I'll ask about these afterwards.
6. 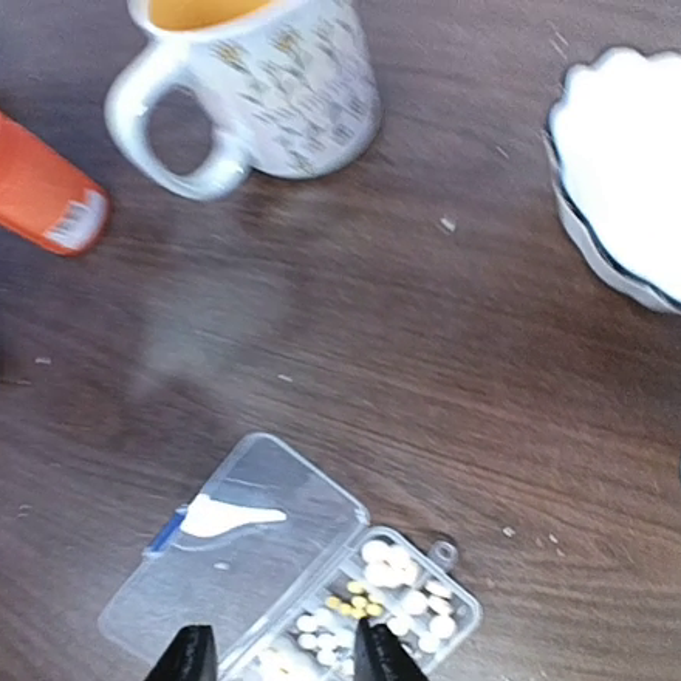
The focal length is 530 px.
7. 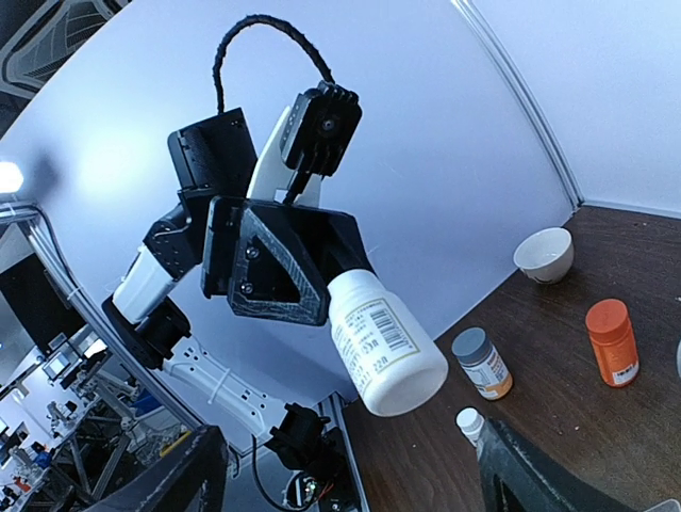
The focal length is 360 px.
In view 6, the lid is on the left.
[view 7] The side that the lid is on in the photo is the right.
